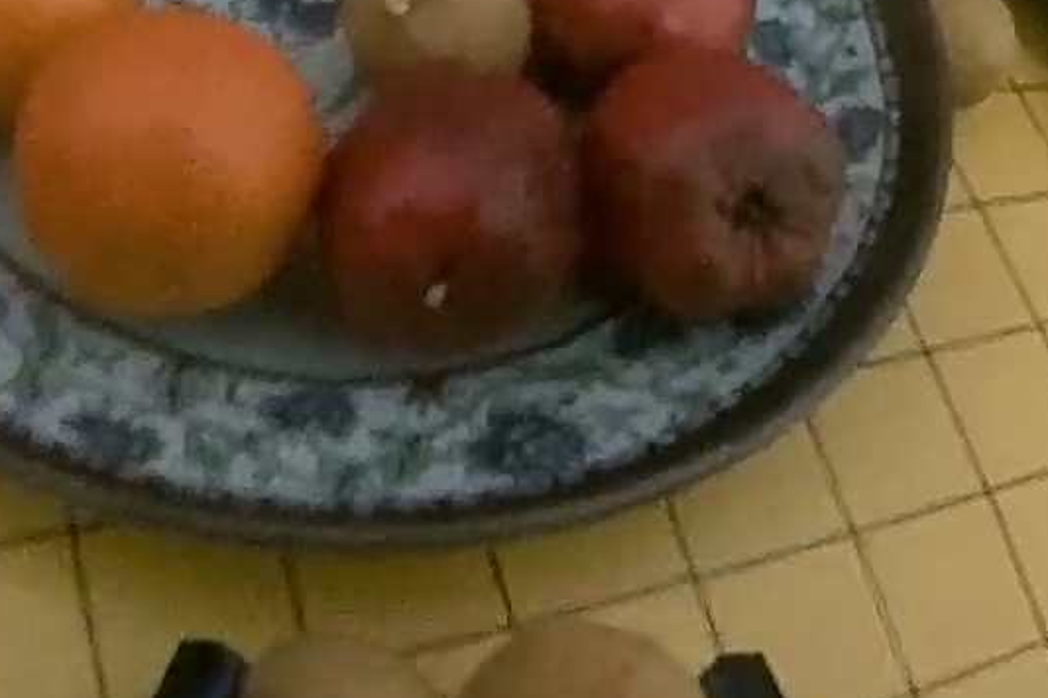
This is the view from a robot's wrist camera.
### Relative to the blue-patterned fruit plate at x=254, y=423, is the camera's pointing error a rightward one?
Yes

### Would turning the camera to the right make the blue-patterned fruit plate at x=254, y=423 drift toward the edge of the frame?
Yes

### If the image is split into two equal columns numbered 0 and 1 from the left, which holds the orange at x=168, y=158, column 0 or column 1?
Column 0

